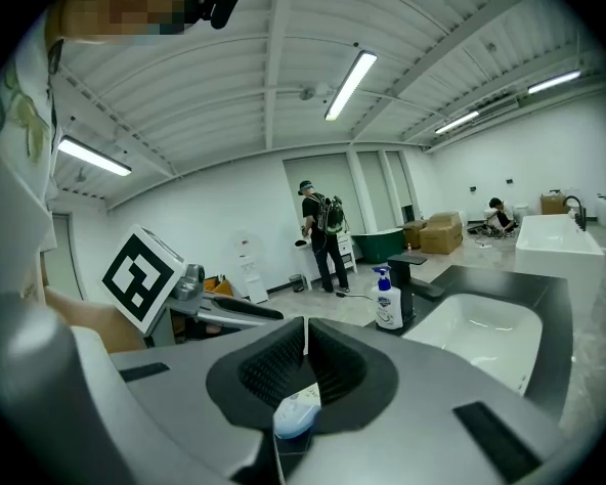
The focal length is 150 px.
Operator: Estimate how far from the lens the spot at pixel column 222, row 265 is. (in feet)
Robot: It's roughly 9.3 feet from the lens.
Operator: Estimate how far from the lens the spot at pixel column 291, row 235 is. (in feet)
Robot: It's roughly 10.2 feet from the lens.
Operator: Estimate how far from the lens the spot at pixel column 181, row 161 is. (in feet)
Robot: It's roughly 7.9 feet from the lens.
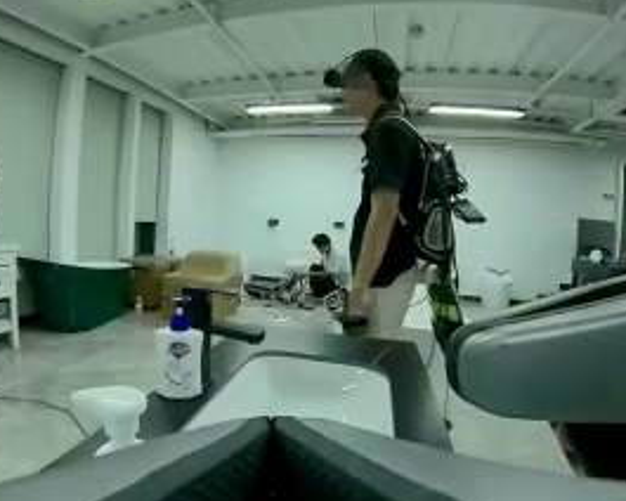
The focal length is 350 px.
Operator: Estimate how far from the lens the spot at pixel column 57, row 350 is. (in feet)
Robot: It's roughly 7.8 feet from the lens.
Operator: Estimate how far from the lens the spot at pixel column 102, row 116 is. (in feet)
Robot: It's roughly 12.4 feet from the lens.
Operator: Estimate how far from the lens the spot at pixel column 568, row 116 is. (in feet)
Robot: It's roughly 15.7 feet from the lens.
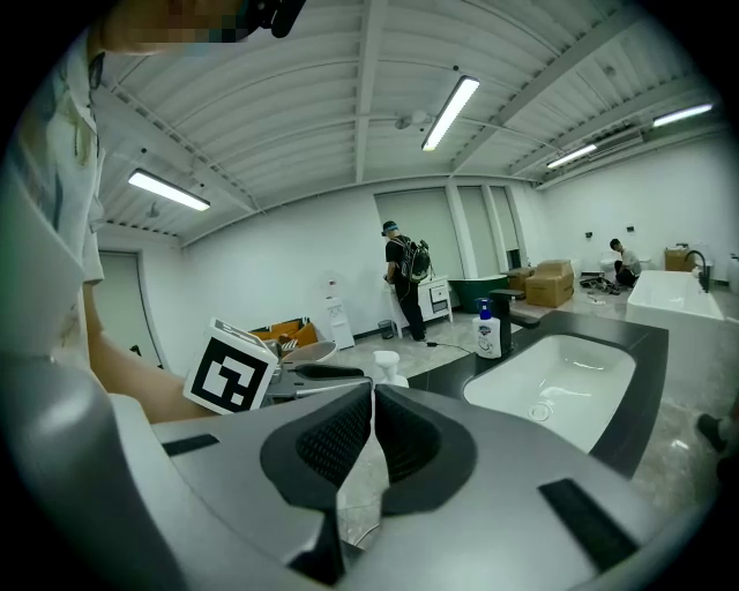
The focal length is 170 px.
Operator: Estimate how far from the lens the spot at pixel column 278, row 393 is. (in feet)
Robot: It's roughly 0.5 feet from the lens.
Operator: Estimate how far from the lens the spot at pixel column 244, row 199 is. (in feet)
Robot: It's roughly 7.6 feet from the lens.
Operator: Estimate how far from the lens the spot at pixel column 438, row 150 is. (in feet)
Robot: It's roughly 8.3 feet from the lens.
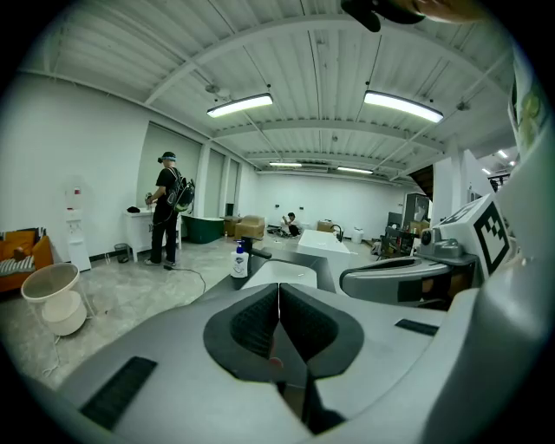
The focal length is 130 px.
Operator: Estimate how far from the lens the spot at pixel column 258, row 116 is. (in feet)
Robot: It's roughly 8.2 feet from the lens.
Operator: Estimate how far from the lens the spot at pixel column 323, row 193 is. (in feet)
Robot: It's roughly 17.1 feet from the lens.
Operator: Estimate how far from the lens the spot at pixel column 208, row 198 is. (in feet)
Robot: It's roughly 12.8 feet from the lens.
